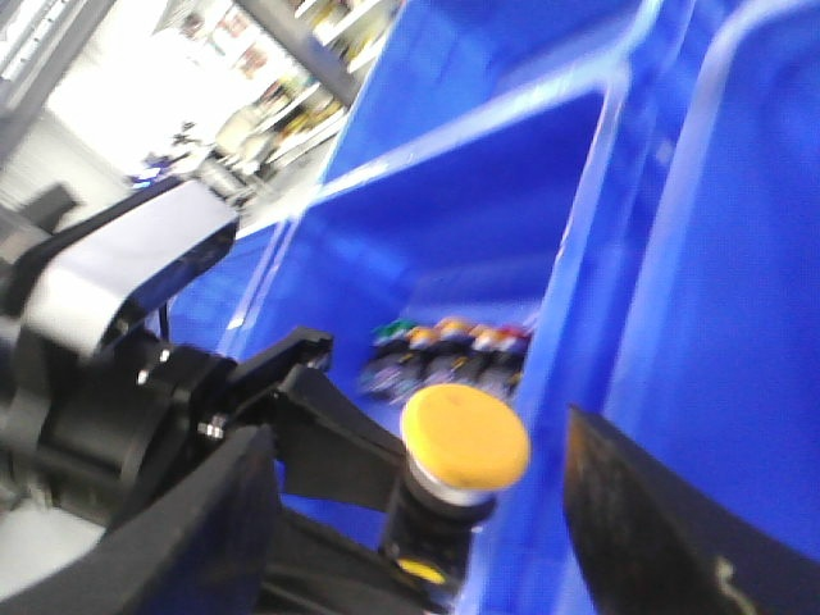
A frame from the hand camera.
State the lateral offset of the yellow button at <465, 436> with respect to the gripper tips.
Answer:
My estimate is 13 millimeters to the right.
if the hand moves 30 millimeters straight ahead, does it still fall short of the yellow button at <465, 436>
Yes or no?
Answer:
yes
